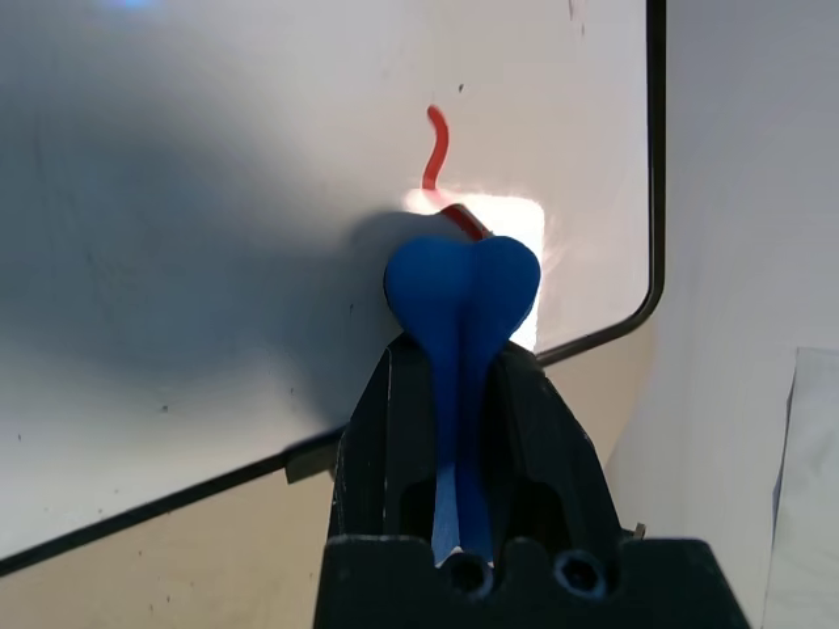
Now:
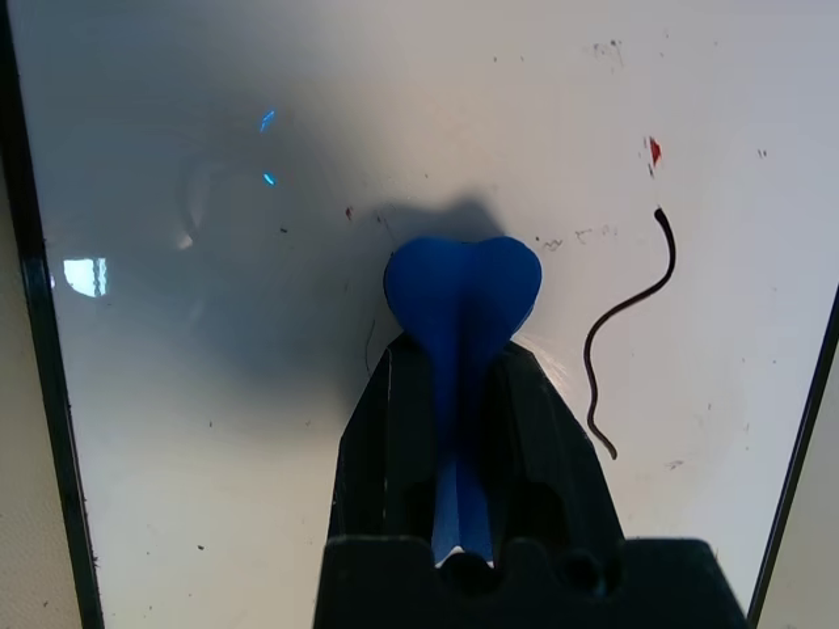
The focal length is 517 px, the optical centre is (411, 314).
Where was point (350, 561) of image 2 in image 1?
on the gripper
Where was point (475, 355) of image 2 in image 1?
moved
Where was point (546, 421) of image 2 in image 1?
on the gripper
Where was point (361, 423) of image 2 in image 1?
on the gripper
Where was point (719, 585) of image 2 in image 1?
on the gripper
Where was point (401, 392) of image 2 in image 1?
on the gripper
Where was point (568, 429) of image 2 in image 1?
on the gripper
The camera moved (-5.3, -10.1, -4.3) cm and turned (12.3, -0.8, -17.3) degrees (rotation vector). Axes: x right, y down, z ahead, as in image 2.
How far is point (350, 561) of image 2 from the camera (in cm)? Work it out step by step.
Match in image 1: it moves with the camera, so can't triangulate
Depth ≈ 6.1 cm
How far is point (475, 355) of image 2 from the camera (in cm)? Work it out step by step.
Match in image 1: it moved, so can't triangulate
Depth ≈ 10.8 cm
